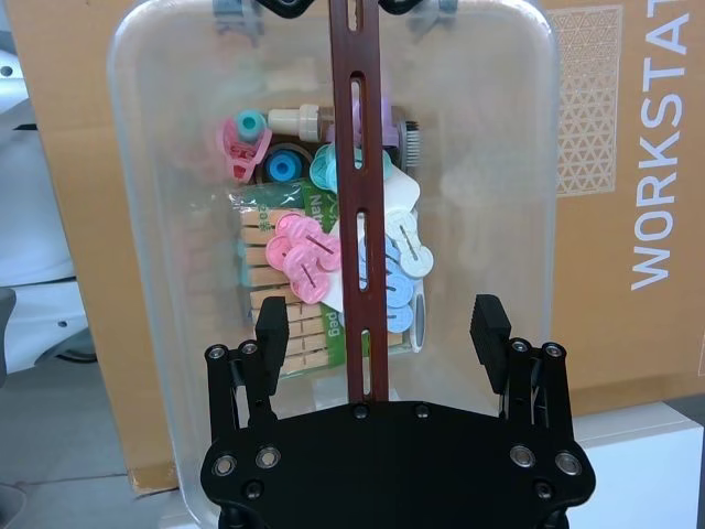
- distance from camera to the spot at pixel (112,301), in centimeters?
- approximately 35.0 centimeters
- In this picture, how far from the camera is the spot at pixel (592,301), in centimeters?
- approximately 40.3 centimeters
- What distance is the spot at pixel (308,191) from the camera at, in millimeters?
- approximately 313 millimeters
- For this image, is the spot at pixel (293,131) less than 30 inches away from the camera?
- yes
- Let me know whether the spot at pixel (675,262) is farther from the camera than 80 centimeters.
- no
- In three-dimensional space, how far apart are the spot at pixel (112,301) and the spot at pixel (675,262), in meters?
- approximately 0.504 meters
